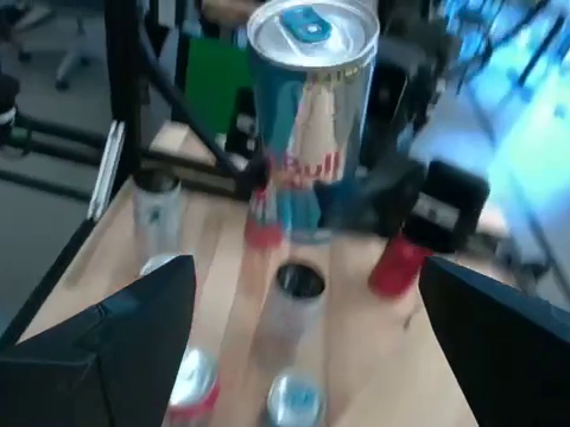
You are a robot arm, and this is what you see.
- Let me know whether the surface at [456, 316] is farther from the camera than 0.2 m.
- No.
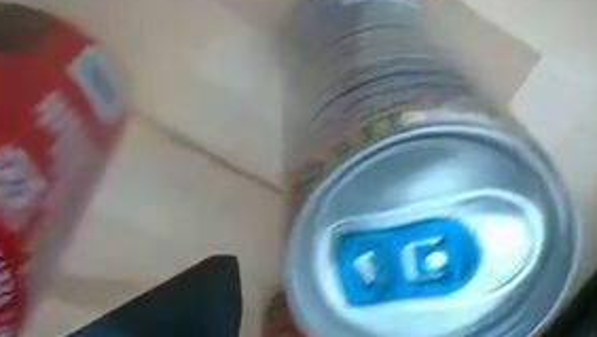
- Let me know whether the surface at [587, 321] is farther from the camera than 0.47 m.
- No.
